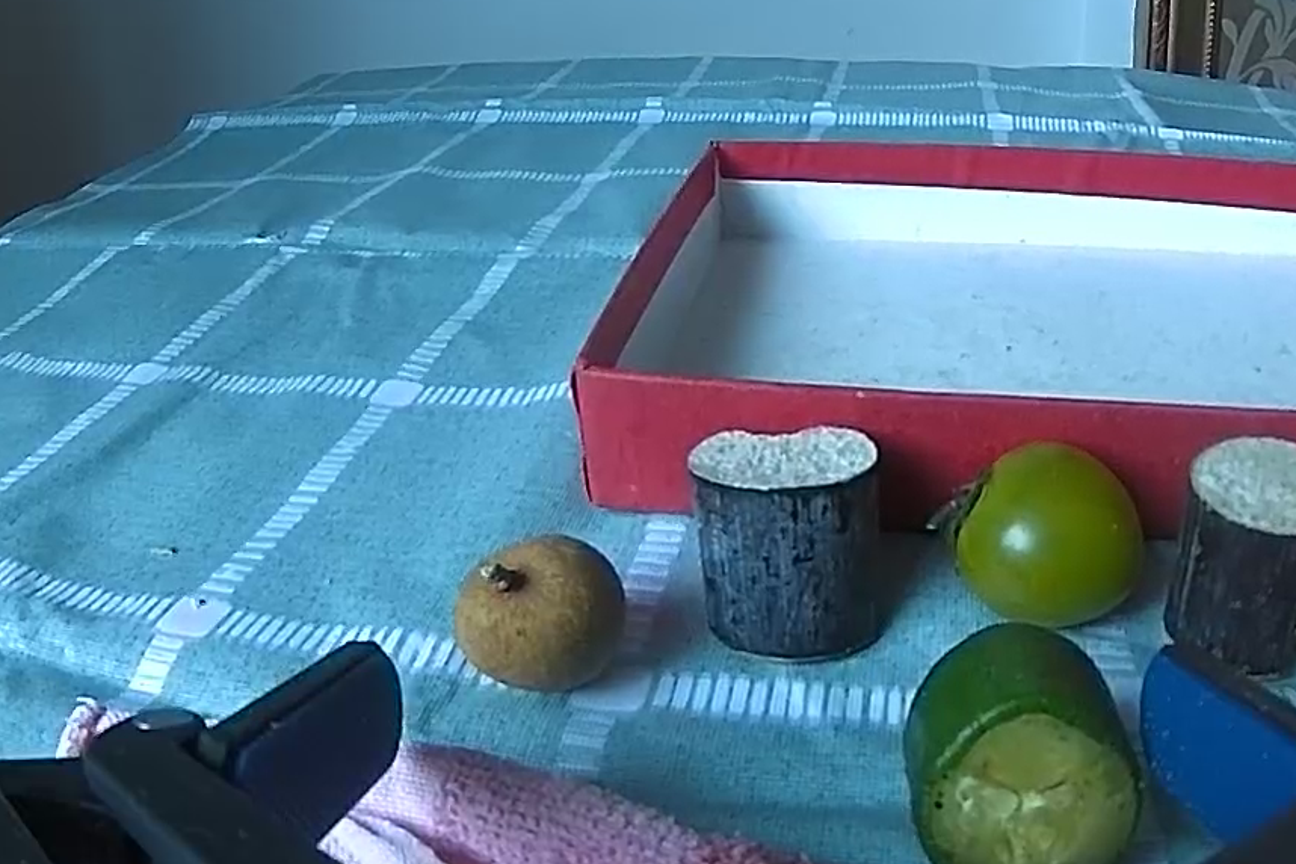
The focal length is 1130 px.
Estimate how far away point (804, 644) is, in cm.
20.0
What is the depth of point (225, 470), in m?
0.263
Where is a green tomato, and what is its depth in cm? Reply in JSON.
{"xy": [1044, 536], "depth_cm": 19.8}
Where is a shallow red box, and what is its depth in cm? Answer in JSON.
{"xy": [959, 304], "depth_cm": 34.2}
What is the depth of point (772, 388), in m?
0.223
